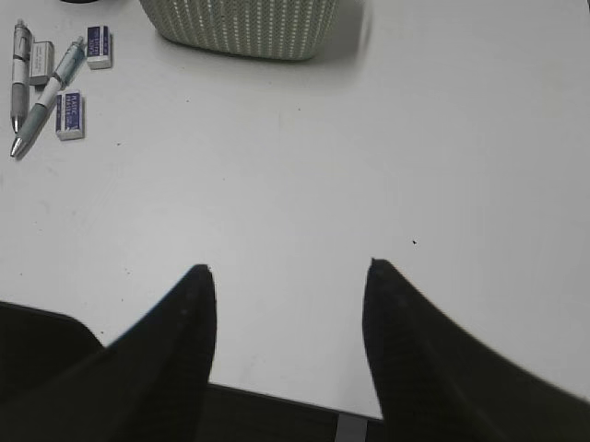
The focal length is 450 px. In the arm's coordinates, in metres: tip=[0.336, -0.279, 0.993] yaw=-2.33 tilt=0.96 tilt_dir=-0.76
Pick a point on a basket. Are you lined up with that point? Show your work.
Basket: pixel (240, 24)
Going straight down, the gripper lands at: (285, 405)
Offset right in the image ≈ -0.040 m
Offset up in the image ≈ 0.309 m
Image right, in the arm's axes = (cos(yaw), sin(yaw)) = (cos(-2.33), sin(-2.33)) = (-0.688, -0.725)
Image up, in the arm's axes = (-sin(yaw), cos(yaw)) = (0.725, -0.688)
Move = offset right × image right + offset up × image up = -0.040 × (-0.688, -0.725) + 0.309 × (0.725, -0.688) = (0.252, -0.184) m
Goal = tip + move = (0.336, -0.279) + (0.252, -0.184) = (0.588, -0.463) m
Length of the move = √(0.252² + (-0.184)²) = 0.312 m
Lined up (within 0.02 m)? 0.312 ≥ 0.02, so no
